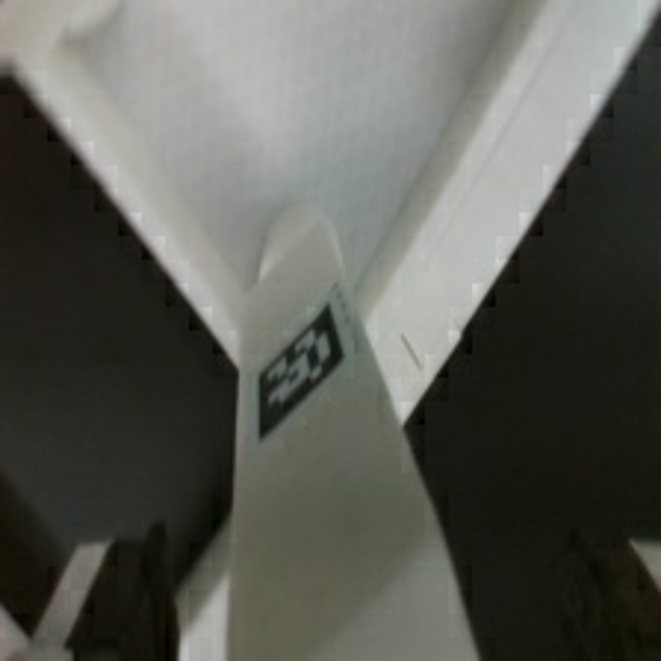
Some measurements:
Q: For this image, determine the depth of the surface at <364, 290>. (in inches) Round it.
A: ~7 inches
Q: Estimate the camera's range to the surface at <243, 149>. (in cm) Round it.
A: ~18 centimetres
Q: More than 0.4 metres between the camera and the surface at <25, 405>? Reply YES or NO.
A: NO
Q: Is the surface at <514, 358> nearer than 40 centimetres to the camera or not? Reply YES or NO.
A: YES
